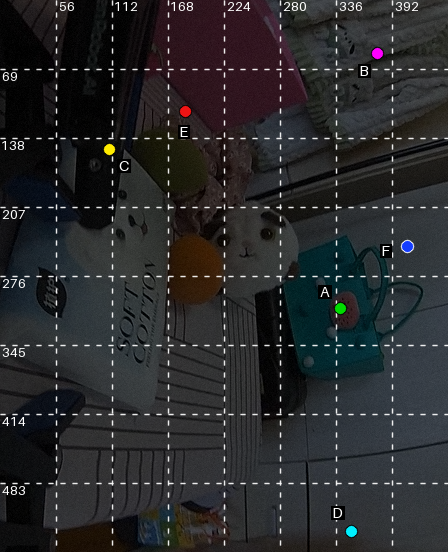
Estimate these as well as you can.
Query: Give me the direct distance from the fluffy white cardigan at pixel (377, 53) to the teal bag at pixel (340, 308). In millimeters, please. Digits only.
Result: 784
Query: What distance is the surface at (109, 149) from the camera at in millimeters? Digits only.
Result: 137
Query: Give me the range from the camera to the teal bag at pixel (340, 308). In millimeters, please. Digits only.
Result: 860
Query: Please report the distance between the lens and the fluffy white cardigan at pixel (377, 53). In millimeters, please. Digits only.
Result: 976
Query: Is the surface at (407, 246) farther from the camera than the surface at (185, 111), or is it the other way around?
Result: surface at (407, 246)
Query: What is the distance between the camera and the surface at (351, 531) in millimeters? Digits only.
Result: 838
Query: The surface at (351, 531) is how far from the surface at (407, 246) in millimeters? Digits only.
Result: 791
